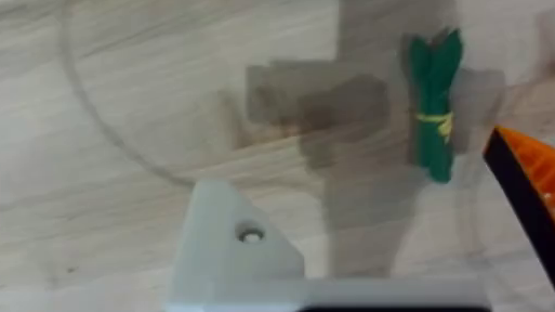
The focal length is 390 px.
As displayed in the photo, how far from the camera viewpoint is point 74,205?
0.329m

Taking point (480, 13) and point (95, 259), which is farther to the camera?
point (95, 259)

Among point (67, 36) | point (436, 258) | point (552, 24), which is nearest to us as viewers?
point (552, 24)

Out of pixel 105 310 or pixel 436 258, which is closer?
pixel 436 258

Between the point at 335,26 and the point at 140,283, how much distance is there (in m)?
0.265

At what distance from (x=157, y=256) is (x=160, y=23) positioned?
0.186 m

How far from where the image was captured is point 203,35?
11.05 inches

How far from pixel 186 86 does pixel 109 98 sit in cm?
5.9

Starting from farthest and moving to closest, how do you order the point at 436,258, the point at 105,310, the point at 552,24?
1. the point at 105,310
2. the point at 436,258
3. the point at 552,24

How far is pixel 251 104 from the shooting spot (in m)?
0.293

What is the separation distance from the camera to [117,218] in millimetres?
329

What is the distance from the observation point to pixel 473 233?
12.23 inches

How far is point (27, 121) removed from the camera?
31.0 centimetres

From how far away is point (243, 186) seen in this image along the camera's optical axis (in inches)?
12.32

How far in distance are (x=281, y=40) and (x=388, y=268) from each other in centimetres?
20.2

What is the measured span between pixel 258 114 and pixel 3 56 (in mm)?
189

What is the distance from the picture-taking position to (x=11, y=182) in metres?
0.328

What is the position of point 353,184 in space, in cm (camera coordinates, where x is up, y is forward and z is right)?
(-2.2, 30.6, 5.9)

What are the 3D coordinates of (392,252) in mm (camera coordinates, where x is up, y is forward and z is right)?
(-80, 321, 95)

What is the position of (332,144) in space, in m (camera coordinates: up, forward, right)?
(0.009, 0.297, 0.042)

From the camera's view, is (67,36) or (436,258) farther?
(436,258)

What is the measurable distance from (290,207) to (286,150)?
0.048 meters

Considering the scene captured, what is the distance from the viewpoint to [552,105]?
0.903ft
